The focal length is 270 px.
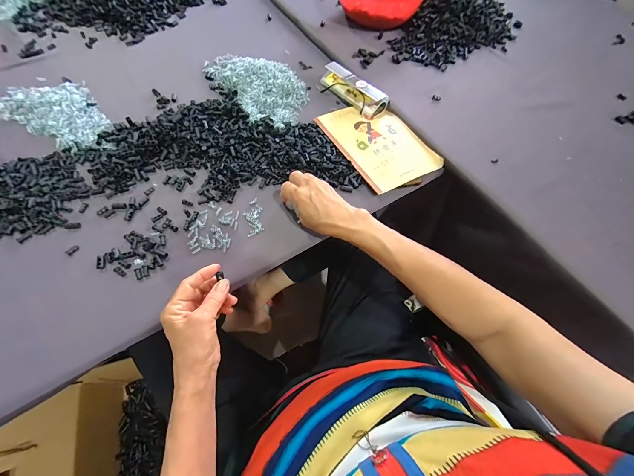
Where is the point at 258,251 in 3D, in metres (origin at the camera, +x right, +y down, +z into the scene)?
(-0.086, 0.020, 0.401)

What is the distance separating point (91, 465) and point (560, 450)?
0.866 metres

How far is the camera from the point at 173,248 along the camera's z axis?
0.396m

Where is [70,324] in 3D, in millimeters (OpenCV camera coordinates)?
(-318, 111, 352)

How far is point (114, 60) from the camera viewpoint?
609 mm

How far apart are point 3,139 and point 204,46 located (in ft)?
1.443

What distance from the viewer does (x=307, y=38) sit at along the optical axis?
674mm

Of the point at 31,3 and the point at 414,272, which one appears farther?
the point at 31,3

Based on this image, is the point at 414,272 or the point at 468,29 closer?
the point at 414,272

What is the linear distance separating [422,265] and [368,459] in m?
0.202

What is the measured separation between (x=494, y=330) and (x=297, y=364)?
341mm

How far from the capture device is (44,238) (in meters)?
0.402

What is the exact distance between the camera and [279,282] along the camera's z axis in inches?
28.78

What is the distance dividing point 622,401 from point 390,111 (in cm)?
51.3

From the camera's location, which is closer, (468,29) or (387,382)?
(387,382)

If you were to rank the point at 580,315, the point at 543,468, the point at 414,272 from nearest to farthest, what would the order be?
1. the point at 543,468
2. the point at 414,272
3. the point at 580,315

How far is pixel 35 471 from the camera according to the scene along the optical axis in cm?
52.8

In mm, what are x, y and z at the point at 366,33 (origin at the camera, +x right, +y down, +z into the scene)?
(122, -500, 669)

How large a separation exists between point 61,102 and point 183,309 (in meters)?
0.532

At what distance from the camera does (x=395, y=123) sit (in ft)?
1.718

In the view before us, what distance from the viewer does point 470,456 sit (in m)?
0.211

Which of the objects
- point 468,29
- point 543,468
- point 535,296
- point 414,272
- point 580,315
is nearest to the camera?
point 543,468

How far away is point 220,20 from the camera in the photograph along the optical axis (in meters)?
0.721
